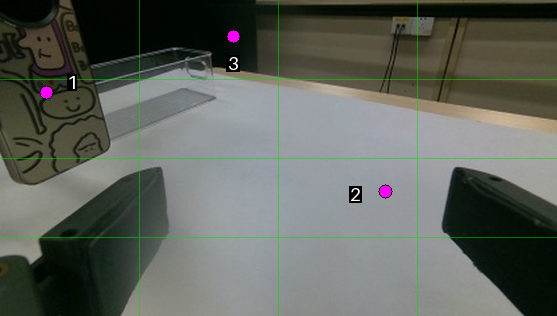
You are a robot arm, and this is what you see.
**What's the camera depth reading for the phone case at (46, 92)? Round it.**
20 cm.

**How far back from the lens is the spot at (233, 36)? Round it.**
136 cm.

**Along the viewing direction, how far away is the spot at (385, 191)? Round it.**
25 cm.

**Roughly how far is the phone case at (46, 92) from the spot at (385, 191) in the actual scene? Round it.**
28 cm.

